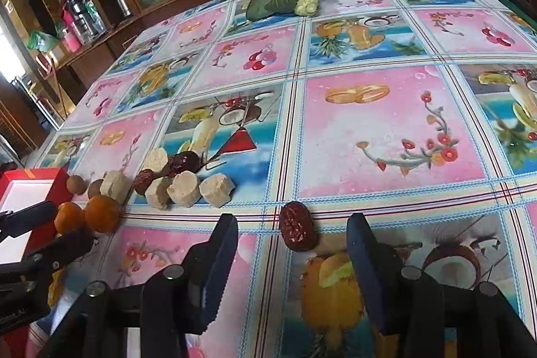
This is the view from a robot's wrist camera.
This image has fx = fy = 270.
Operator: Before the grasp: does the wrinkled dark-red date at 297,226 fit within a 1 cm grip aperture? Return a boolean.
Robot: False
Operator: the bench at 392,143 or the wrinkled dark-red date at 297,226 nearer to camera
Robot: The wrinkled dark-red date
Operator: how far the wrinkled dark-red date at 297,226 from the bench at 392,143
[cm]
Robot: 8.7 cm
